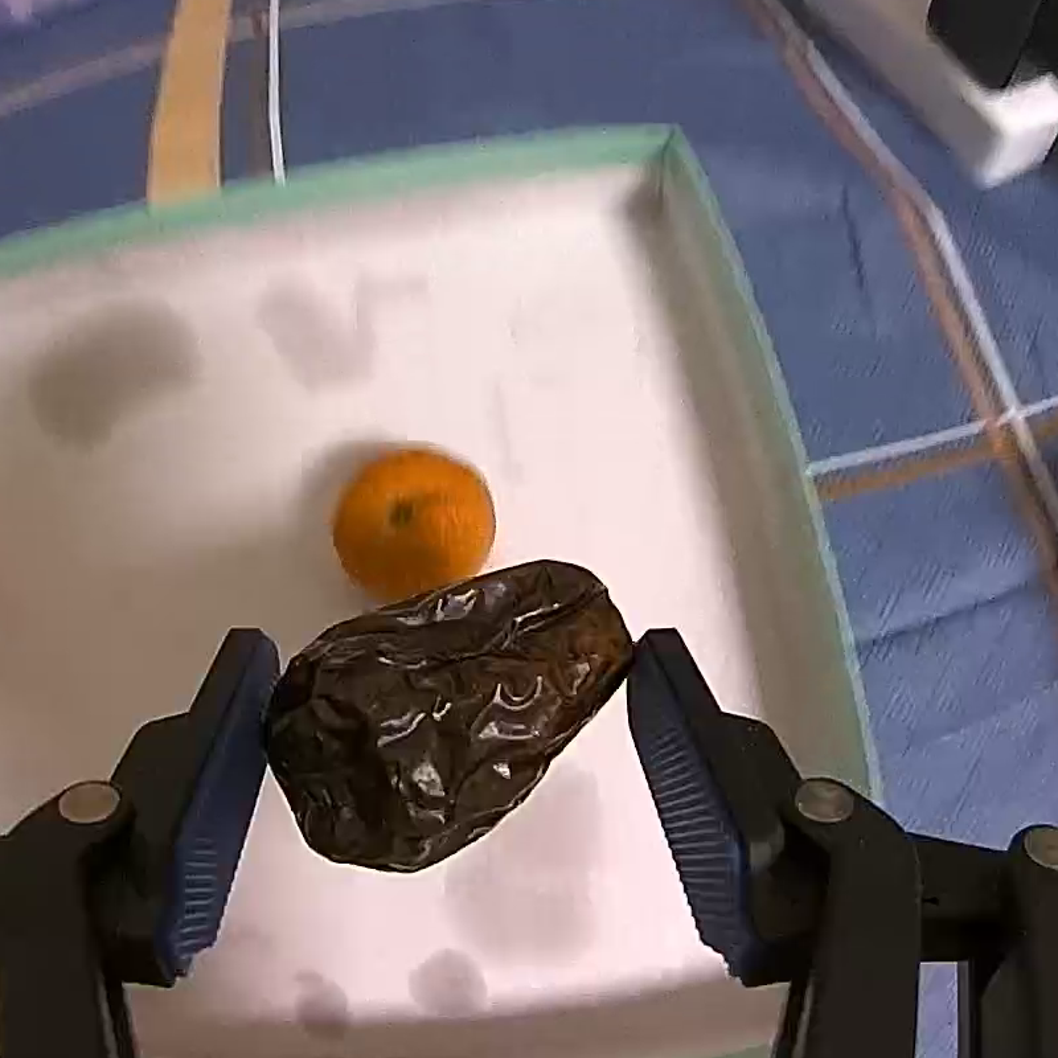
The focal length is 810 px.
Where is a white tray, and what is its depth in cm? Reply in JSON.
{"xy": [130, 410], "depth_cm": 22.3}
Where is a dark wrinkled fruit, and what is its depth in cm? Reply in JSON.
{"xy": [423, 716], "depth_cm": 9.7}
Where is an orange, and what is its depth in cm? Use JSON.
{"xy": [417, 512], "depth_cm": 17.0}
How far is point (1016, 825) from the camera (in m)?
0.148
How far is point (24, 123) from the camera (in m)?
0.287
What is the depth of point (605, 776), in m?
0.169
